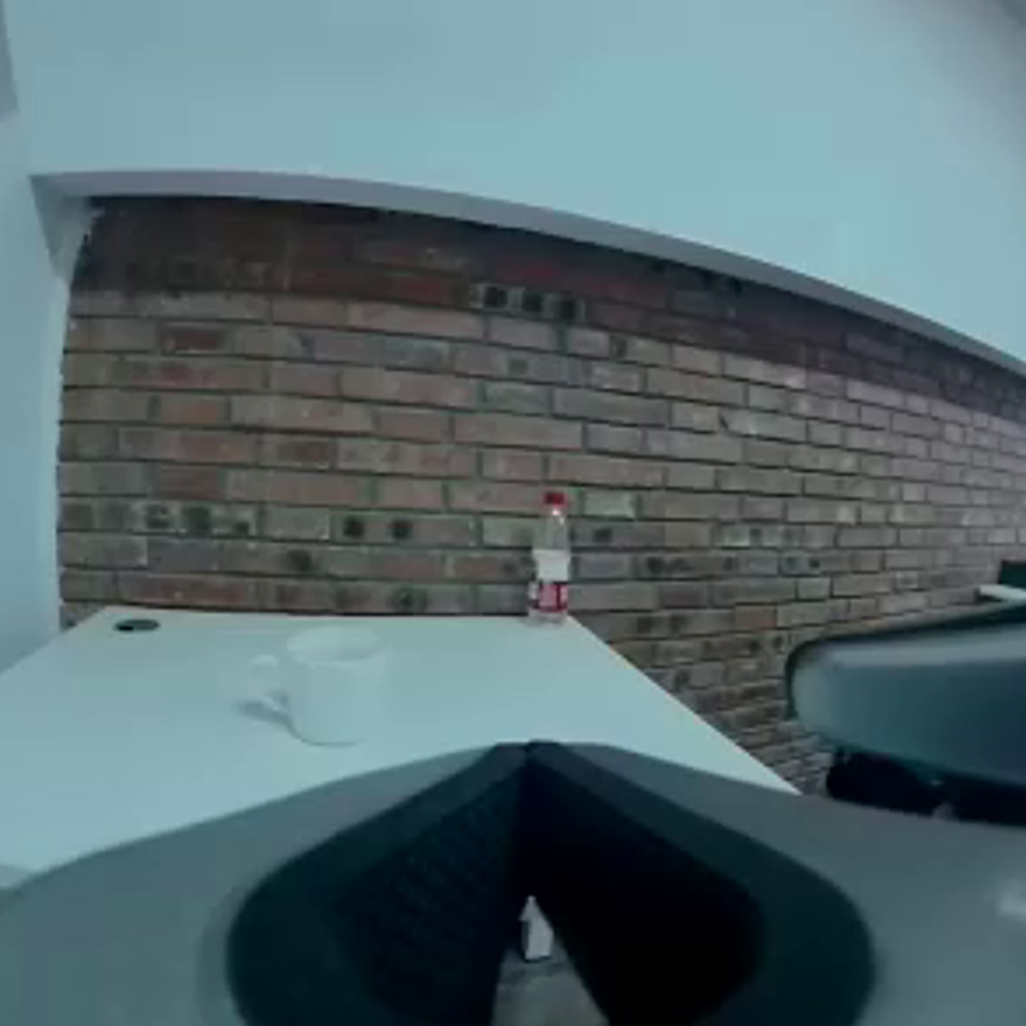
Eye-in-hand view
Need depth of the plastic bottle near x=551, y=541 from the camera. 33.5 inches
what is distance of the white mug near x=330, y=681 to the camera 17.5 inches
